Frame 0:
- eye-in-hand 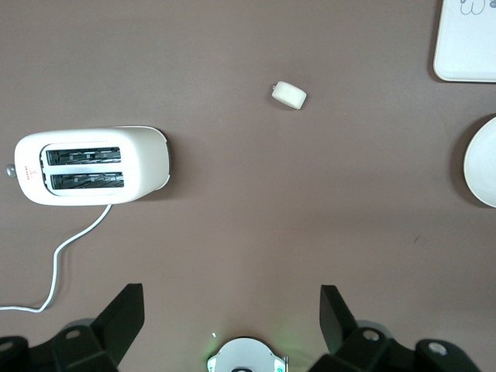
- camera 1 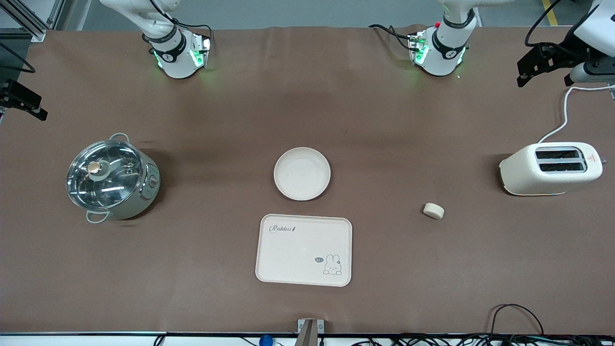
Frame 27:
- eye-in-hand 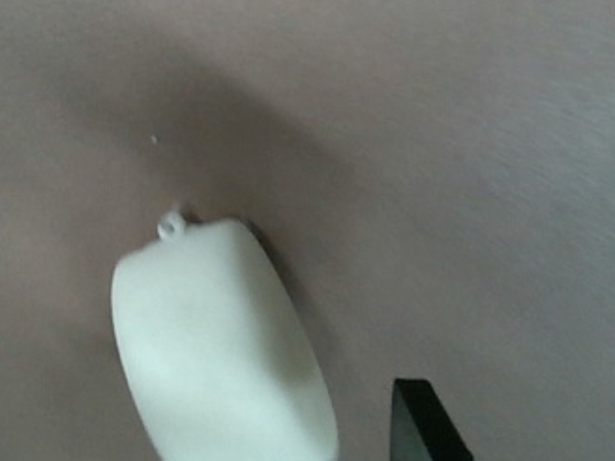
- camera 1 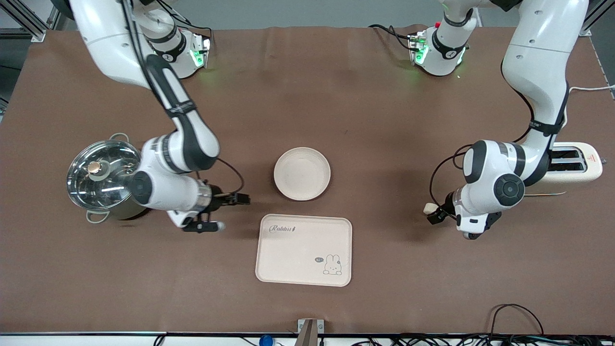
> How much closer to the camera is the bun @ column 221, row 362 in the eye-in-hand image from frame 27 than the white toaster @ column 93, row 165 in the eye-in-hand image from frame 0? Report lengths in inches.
13.8 inches
